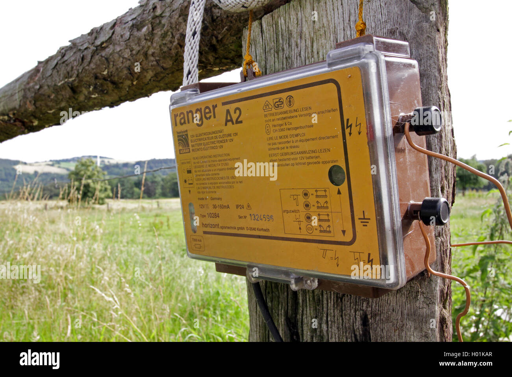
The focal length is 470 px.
**Question:** Find the true width of the black cable at <266, 312>.
**Answer:** It measures about 0.8 cm.

**Question:** What distance separates the black cable at <266, 312> from the camera?
**Answer:** Estimated at 44.8 cm.

